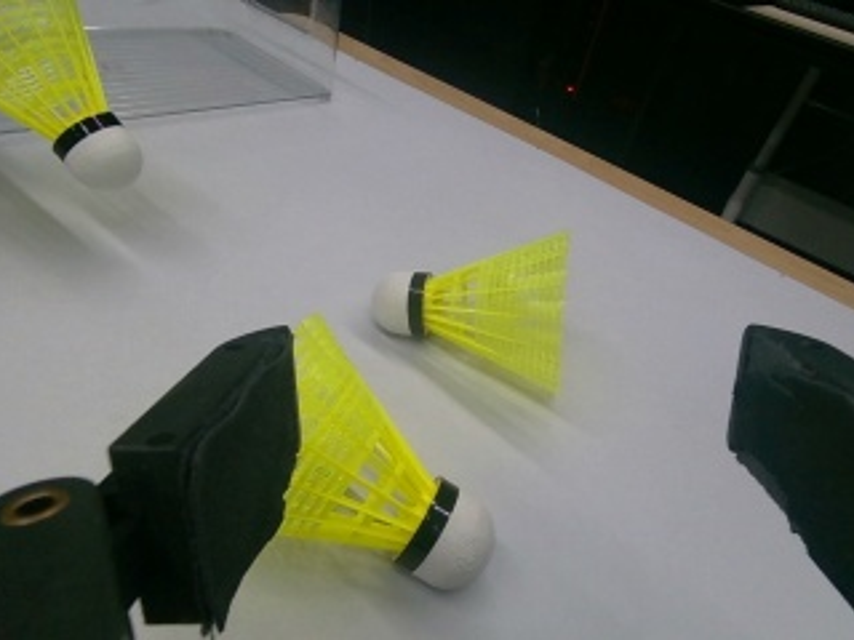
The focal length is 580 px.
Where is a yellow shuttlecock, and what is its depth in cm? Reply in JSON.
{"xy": [366, 500], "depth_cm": 15.2}
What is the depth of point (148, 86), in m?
0.378
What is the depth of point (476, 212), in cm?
35.1
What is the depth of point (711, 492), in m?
0.221
